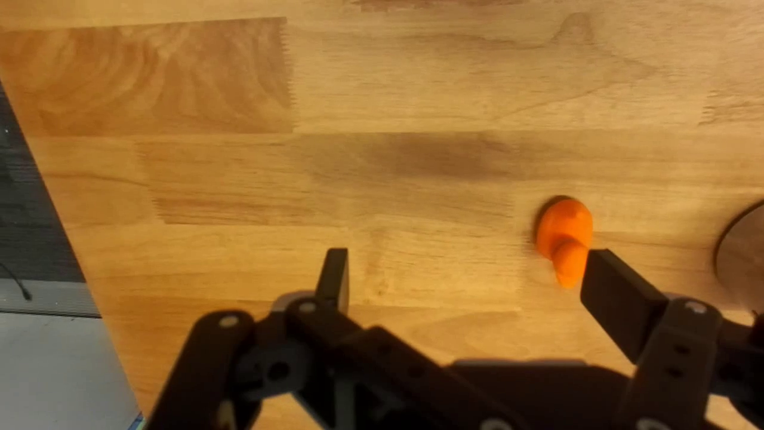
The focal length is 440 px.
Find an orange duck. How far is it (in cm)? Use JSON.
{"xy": [564, 232], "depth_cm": 29.4}
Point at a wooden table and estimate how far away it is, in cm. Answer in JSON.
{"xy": [209, 180], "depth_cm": 34.5}
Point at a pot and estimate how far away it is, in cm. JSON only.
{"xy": [745, 263], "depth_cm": 28.0}
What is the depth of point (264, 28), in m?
0.29
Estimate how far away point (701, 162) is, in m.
0.29
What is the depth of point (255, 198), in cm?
34.7
